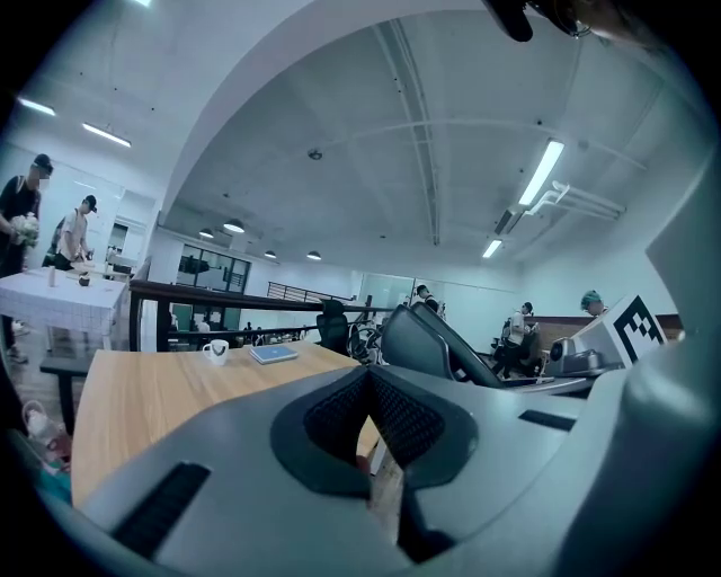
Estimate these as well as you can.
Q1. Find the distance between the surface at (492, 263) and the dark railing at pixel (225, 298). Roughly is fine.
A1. Roughly 21 feet

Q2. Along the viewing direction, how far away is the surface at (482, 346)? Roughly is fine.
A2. Roughly 15 feet

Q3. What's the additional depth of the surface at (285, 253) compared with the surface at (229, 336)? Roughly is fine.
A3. Roughly 17 feet

